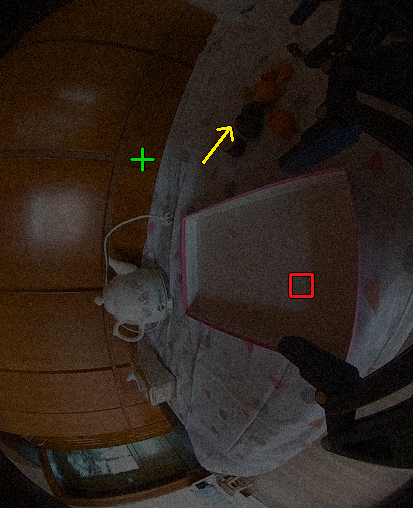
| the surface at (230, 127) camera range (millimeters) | 312 |
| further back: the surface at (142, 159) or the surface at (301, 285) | surface at (142, 159) |
